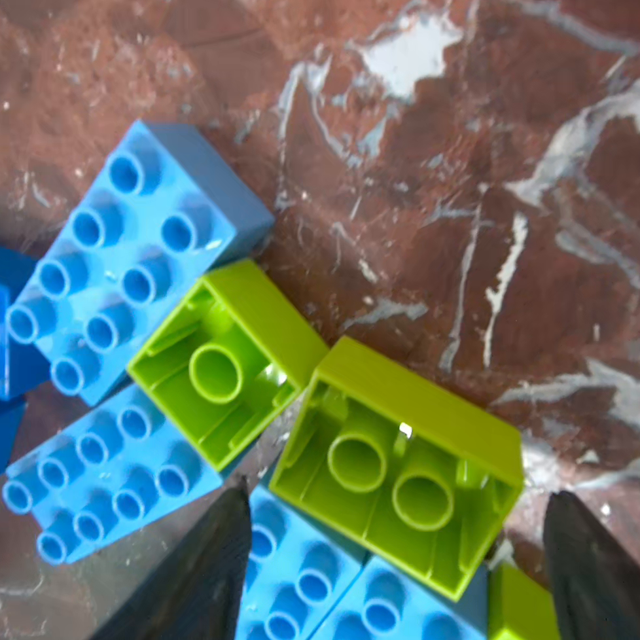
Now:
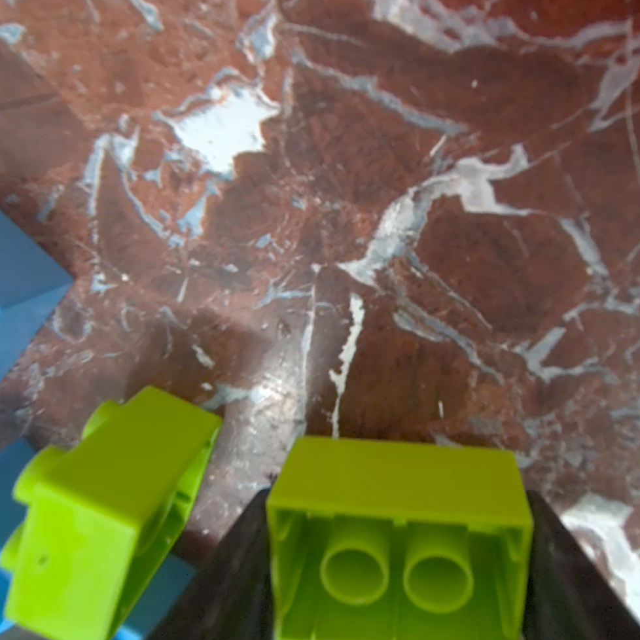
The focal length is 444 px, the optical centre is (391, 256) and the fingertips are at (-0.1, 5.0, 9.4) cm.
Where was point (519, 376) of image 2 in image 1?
out of view
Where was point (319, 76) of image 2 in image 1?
[503, 3]
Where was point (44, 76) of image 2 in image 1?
[253, 13]
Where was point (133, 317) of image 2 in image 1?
[307, 233]
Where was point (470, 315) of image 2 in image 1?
[635, 237]
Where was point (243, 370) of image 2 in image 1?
[404, 286]
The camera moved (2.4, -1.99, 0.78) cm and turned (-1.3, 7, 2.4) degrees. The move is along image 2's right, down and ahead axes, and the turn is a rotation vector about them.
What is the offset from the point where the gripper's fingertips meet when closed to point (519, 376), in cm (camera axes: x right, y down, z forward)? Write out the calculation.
Same point in image 1: out of view, so can't triangulate
Depth ≈ 9.7 cm
Right of the camera ≈ 2.8 cm
Down from the camera ≈ 2.4 cm
From the fingertips = (right, down, depth) - fingertips = (2.8, 2.4, 9.7) - (-0.1, 5.0, 9.4) = (2.9, -2.6, 0.3) cm
Would the fingertips close on that exact spot? no
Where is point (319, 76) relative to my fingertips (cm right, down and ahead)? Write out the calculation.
Same point in image 1: (503, 3)
Lens distortion: small
Corrected for the turn = (503, 3) rotated by (1.3, -7, -2.4) degrees = (437, -8)
Parallax in x = 437 - 319 = 118 px
Pixels from centre = 437 - 391 = 46 px
Depth = (focal length · move right - pixels from centre · move ahead) / parallax = (444 · 2.4 - 46 · 0.78) / 118 = (1065.6 - 35.88) / 118 = 1029.72 / 118 = 8.7 cm
Right of the camera ≈ -1.4 cm
Down from the camera ≈ -3.3 cm
From the fingertips = (right, down, depth) - fingertips = (-1.4, -3.3, 8.7) - (-0.1, 5.0, 9.4) = (-1.3, -8.3, -0.7) cm
Would the fingertips close on that exact spot? no
